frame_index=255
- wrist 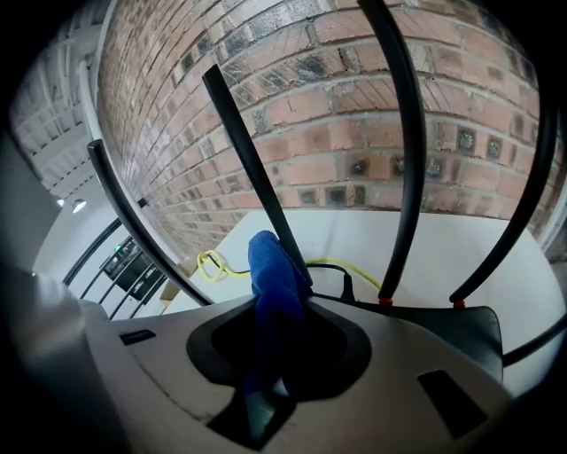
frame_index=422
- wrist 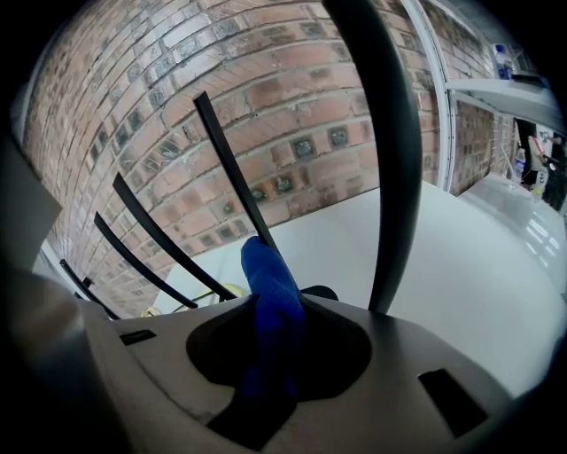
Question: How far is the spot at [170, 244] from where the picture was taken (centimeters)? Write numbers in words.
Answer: eleven centimetres

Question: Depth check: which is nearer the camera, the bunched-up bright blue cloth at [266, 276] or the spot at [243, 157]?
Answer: the bunched-up bright blue cloth at [266, 276]

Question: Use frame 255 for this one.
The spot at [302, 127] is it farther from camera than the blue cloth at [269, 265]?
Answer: yes

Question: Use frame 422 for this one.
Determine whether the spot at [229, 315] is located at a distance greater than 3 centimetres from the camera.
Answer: yes

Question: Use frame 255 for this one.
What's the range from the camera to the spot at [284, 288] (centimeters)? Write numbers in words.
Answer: nine centimetres

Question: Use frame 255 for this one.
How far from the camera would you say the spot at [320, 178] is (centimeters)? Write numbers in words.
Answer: twenty-seven centimetres

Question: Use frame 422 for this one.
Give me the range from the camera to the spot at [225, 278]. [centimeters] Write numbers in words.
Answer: twenty-six centimetres

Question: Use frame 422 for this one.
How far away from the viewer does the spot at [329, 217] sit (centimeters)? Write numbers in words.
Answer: thirty centimetres

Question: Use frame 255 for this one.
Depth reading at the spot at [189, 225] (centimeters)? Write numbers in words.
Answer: seventy-six centimetres

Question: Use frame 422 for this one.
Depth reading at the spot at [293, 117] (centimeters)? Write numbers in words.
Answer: twenty-two centimetres

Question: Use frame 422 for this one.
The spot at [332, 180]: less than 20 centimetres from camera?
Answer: no

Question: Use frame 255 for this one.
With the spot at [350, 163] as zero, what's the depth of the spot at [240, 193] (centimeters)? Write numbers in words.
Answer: seventeen centimetres

